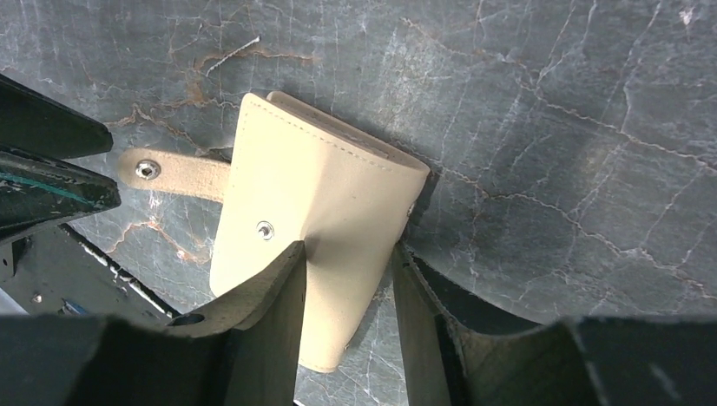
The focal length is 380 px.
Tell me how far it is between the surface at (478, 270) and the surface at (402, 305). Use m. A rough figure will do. 0.04 m
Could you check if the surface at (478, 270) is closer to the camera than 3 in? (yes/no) no
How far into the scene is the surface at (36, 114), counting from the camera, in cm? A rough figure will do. 16 cm
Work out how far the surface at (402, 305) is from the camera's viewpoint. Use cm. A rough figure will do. 12 cm
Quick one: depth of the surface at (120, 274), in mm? 249 mm
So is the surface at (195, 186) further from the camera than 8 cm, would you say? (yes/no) yes
